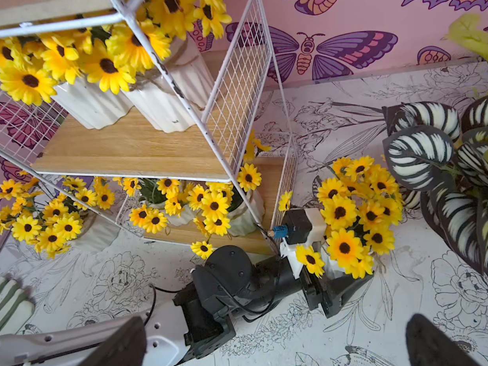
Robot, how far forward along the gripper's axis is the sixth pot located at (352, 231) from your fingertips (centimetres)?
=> 17.4
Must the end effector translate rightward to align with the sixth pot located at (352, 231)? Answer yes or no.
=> yes
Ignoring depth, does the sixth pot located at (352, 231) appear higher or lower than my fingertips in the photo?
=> higher
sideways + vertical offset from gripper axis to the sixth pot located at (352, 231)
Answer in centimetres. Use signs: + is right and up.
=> 8.2, -8.7
